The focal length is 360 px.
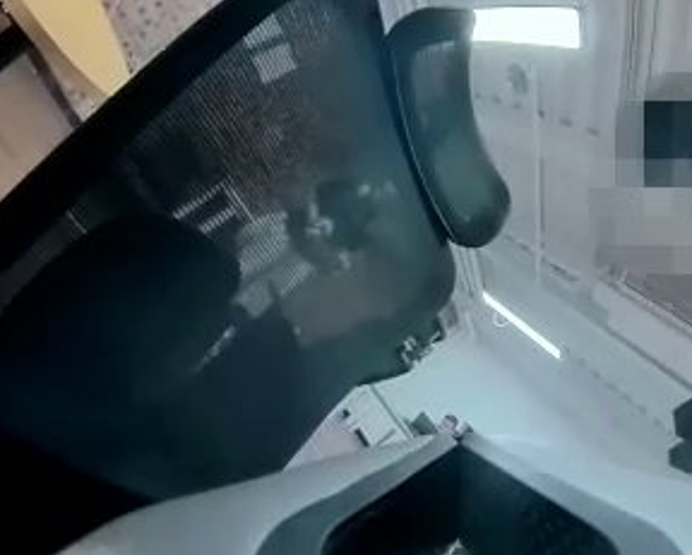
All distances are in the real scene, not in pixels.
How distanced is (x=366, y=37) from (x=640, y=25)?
177.9cm

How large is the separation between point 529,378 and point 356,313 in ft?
12.395

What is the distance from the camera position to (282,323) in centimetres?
40.0

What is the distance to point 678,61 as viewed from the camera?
40.07 inches

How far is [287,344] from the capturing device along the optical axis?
0.412 metres

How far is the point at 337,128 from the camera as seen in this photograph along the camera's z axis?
0.348 m

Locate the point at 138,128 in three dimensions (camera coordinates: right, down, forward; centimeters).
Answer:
(-15.1, -10.1, 24.1)

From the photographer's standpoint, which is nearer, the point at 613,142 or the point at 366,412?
the point at 613,142

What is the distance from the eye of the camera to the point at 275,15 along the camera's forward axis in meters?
0.259

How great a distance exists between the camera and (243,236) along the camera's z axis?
33.5cm

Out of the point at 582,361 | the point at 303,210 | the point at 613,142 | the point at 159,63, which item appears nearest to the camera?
the point at 159,63

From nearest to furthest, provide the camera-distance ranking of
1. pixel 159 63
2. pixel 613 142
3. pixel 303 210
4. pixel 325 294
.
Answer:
pixel 159 63 → pixel 303 210 → pixel 325 294 → pixel 613 142

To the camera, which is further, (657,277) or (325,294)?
(657,277)

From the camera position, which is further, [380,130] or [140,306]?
[380,130]

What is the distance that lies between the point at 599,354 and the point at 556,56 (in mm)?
2414

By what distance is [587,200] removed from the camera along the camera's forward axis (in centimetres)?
198.1

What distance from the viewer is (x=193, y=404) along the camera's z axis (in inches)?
14.18

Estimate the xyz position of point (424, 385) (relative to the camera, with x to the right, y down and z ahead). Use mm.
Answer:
(778, 1141, 3673)

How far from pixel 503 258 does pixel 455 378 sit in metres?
1.413

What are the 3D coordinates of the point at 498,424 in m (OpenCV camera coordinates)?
(1.471, 1.522, 3.331)

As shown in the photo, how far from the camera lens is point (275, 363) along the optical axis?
0.410m

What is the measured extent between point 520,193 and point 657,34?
4.933ft

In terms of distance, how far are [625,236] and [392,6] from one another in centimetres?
221.8
